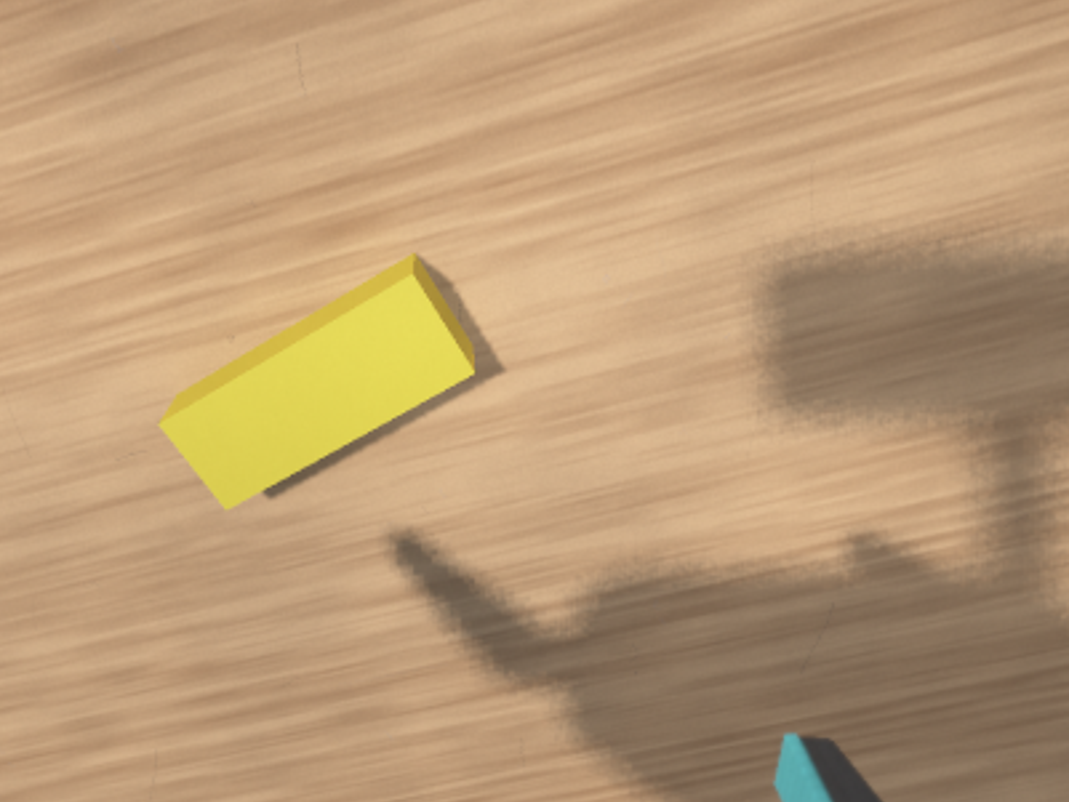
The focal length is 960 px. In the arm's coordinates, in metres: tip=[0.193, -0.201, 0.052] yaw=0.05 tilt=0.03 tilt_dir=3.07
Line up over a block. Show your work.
Block: at (321, 385)
Spot straight below the gripper: (379, 385)
Error right in the picture ≈ -0.013 m
Error up in the picture ≈ 0.000 m
Picture right, in the arm's axes = (cos(yaw), sin(yaw)) = (cos(0.05), sin(0.05)) = (0.999, 0.050)
Picture up, in the arm's axes = (-sin(yaw), cos(yaw)) = (-0.050, 0.999)
Move = error right × picture right + error up × picture up = -0.013 × (0.999, 0.050) + 0.000 × (-0.050, 0.999) = (-0.013, -0.001) m
Goal = tip + move = (0.193, -0.201) + (-0.013, -0.001) = (0.180, -0.202) m
Length of the move = √((-0.013)² + (-0.001)²) = 0.013 m
Lined up to begin with (within 0.02 m)? 0.013 < 0.02, so yes
